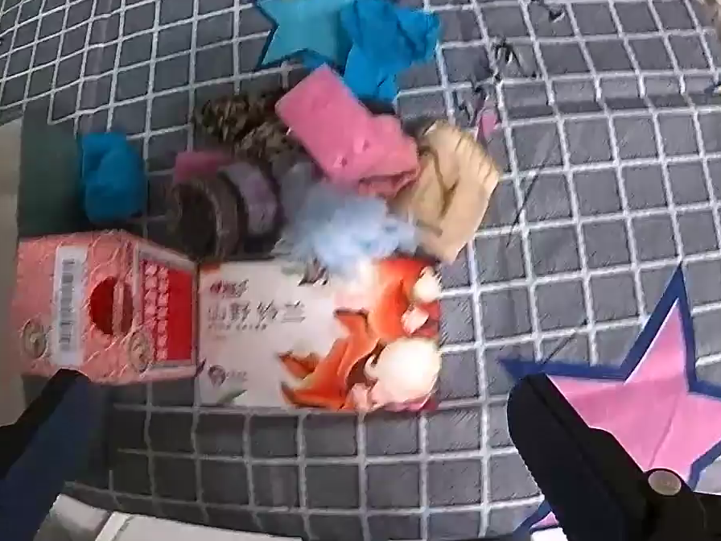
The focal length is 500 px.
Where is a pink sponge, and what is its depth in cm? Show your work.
Location: (363, 151)
Edges: (305, 78), (397, 192)
Size in the image = √((397 − 305)² + (192 − 78)²) = 146 px
Physical size ≈ 9.2 cm
Distance from the camera = focal length × physical size ÷ size in the image = 500 × 9.2 ÷ 146 = 31.5 cm
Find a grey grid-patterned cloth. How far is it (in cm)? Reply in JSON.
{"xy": [130, 21], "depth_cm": 44.8}
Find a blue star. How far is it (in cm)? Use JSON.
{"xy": [304, 24], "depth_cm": 40.8}
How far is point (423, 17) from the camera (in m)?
0.353
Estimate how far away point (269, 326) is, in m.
0.288
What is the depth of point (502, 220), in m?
0.339
